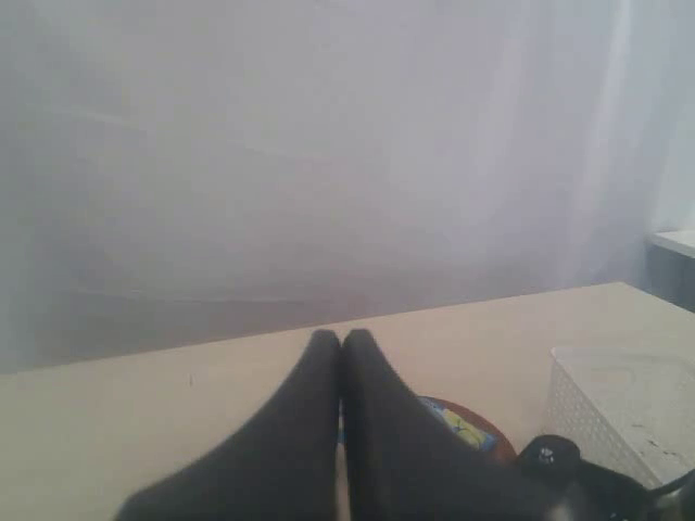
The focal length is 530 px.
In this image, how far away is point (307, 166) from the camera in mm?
777

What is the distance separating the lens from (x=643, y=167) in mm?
1032

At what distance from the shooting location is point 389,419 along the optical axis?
0.079 metres

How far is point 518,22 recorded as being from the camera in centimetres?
80.9

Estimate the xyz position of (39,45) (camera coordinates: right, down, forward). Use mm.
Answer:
(-343, -215, 606)

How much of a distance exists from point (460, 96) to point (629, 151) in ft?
1.292

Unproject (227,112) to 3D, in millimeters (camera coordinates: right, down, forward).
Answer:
(-156, -164, 707)

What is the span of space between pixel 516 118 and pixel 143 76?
0.568 m

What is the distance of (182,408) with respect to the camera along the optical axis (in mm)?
588

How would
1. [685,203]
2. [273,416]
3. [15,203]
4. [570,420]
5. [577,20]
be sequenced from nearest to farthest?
[273,416], [570,420], [15,203], [577,20], [685,203]

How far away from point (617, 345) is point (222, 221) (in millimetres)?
614

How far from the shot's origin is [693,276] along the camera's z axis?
1238 mm

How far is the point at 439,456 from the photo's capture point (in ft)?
0.222

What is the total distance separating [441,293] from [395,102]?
0.362m

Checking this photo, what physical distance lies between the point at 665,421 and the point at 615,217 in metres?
0.614

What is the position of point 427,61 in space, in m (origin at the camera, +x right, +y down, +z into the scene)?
(0.119, -0.255, 0.782)

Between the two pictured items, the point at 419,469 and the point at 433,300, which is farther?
the point at 433,300

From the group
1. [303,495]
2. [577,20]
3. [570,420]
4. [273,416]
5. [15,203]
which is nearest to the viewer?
[303,495]

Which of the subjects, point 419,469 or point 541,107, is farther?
point 541,107

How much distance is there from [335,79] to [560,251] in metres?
0.576

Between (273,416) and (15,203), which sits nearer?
(273,416)

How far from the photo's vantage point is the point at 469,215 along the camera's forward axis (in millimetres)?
919

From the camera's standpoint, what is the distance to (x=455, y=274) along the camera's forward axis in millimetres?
960
